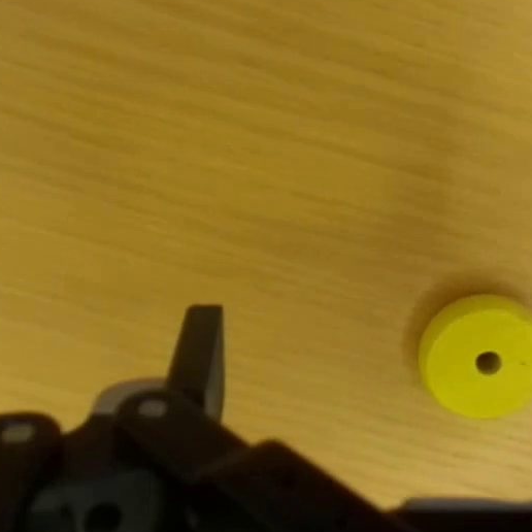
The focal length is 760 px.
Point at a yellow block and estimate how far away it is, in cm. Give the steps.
Position in the image: (479, 386)
Opposite edges: (483, 293), (483, 419)
Apparent span = 419 - 293 = 126 px
Actual span ≈ 3.7 cm
Distance from the camera = focal length * actual span / apparent span = 760 * 3.7 / 126 = 22.3 cm
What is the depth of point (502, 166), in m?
0.209
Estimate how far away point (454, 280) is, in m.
0.220
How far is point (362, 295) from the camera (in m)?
0.222
